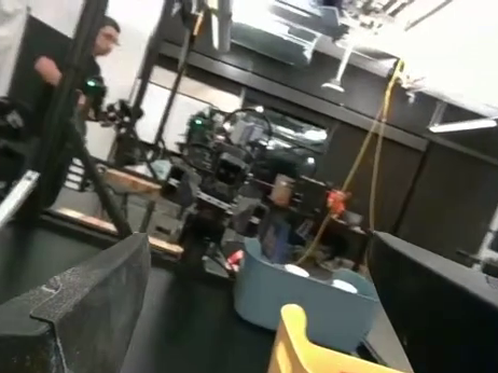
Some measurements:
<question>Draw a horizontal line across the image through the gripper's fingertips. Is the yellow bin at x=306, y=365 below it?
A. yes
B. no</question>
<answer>A</answer>
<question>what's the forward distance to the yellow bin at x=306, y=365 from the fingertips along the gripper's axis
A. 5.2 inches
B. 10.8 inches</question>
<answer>A</answer>
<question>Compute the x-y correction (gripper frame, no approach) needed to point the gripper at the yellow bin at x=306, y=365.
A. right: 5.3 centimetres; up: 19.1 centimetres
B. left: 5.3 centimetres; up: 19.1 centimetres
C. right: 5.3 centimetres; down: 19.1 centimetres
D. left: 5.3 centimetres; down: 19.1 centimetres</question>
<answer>C</answer>
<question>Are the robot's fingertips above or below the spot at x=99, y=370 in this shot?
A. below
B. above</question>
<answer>B</answer>
